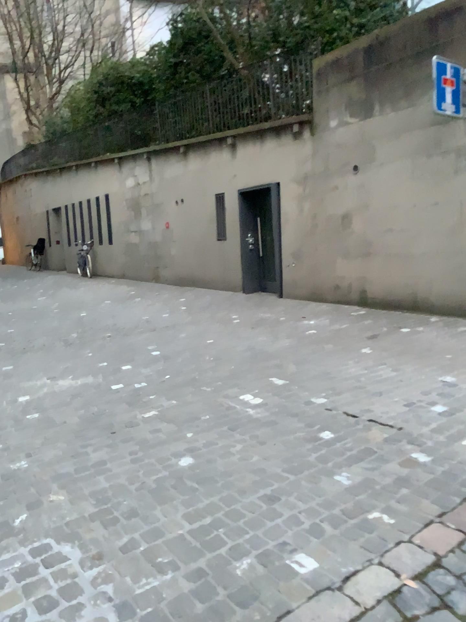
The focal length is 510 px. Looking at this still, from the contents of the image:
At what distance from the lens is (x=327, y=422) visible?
3211 millimetres

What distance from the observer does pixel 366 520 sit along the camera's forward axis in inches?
86.1

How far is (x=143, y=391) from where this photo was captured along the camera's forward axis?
4.22 m

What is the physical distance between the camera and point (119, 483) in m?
2.68

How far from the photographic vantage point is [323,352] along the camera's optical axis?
4809mm

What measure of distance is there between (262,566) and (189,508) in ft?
1.79

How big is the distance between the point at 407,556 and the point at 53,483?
5.97ft

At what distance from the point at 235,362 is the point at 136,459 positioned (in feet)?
6.42

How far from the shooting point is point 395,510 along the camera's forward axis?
224 cm

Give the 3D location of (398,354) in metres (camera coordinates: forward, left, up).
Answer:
(4.51, -1.46, -0.44)

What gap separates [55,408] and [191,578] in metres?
2.43

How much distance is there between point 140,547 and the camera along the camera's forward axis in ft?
6.97

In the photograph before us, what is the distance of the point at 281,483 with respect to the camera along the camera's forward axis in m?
2.54

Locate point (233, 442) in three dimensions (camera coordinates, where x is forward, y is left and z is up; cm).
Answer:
(307, -1, -83)

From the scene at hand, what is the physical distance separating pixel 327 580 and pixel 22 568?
3.96 feet

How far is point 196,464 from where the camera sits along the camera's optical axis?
2824 mm

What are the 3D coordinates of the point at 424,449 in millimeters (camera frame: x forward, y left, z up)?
(2748, -1034, -778)
